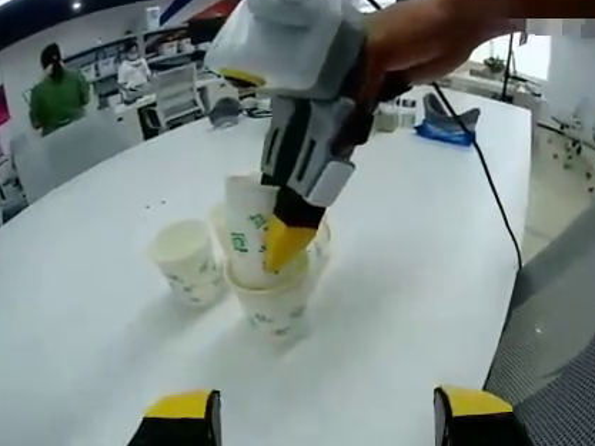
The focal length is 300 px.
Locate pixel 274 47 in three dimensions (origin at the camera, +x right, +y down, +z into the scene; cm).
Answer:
(-1.3, -8.8, 13.3)

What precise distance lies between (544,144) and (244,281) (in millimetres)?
4878

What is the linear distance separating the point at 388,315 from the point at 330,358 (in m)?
0.082

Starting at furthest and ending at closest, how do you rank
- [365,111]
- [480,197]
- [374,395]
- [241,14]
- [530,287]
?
[480,197] → [530,287] → [374,395] → [365,111] → [241,14]

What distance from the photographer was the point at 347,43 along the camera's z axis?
0.468 ft

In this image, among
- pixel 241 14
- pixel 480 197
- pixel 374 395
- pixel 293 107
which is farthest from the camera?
pixel 480 197

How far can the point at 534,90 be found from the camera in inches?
89.07

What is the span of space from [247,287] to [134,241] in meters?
0.330

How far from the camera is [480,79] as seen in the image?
2.953 m

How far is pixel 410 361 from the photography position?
0.252 metres

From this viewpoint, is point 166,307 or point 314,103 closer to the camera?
point 314,103

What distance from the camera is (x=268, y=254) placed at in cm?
21.5

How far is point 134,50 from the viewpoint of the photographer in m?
4.057

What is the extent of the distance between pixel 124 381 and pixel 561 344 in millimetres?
473

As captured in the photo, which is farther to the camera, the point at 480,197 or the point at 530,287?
the point at 480,197

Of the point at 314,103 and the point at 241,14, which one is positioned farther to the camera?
the point at 314,103

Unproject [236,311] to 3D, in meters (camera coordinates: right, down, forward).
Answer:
(-0.071, 0.099, 0.327)

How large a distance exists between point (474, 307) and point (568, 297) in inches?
4.89

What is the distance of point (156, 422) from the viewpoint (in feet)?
0.241

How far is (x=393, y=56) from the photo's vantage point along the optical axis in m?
0.155

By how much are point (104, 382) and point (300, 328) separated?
0.233 m

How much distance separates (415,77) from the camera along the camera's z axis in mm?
185

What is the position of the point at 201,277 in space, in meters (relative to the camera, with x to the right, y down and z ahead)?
(-0.103, 0.056, 0.309)
